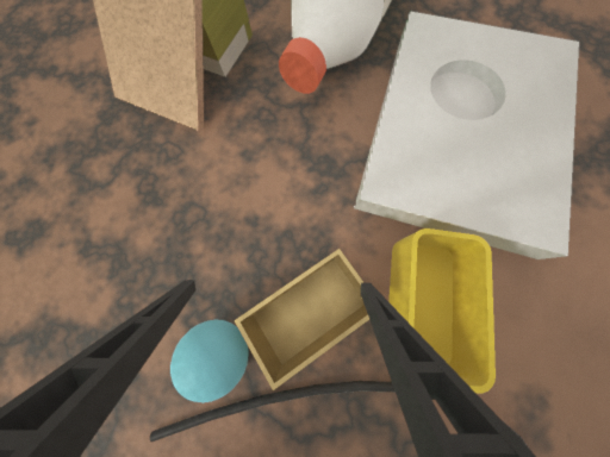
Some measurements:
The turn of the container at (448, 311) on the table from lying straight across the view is 81 deg.
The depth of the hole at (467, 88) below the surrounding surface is 1.0 cm.
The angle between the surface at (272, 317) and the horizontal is 0 deg.
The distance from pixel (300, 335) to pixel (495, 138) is 18.4 cm.
